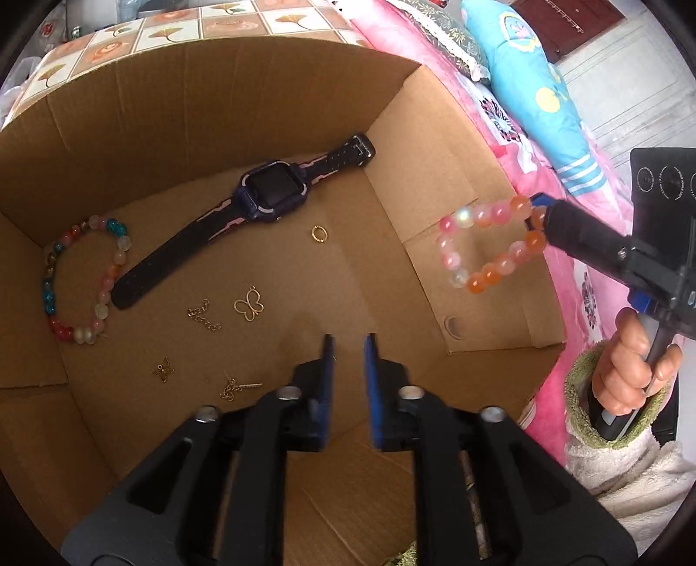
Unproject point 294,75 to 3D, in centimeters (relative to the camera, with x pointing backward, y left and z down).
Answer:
(-12.0, 3.2, -11.7)

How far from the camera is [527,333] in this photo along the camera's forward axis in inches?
6.04

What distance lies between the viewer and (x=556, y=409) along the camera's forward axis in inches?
10.70

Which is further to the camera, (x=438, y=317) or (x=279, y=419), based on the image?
(x=438, y=317)

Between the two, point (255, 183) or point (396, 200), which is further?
point (396, 200)

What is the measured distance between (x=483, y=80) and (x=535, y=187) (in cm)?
28.2

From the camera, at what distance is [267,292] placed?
172 mm

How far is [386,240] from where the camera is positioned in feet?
0.745

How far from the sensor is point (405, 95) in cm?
16.5

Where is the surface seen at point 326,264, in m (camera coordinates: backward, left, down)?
(-0.197, 0.017, -0.009)

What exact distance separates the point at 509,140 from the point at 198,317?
505 mm

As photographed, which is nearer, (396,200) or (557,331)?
(557,331)

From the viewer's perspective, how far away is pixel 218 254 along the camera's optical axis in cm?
16.3

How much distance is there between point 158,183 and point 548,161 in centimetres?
70.3

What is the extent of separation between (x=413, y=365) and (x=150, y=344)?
19.7 centimetres

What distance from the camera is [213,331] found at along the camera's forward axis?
5.89 inches

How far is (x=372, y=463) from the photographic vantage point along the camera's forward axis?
123 millimetres

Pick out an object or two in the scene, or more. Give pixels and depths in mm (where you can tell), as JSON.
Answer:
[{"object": "box", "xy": [435, 144], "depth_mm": 166}, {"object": "gold ring", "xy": [319, 234]}, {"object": "watch", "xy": [261, 198], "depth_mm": 171}, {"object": "bracelet", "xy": [492, 246]}]
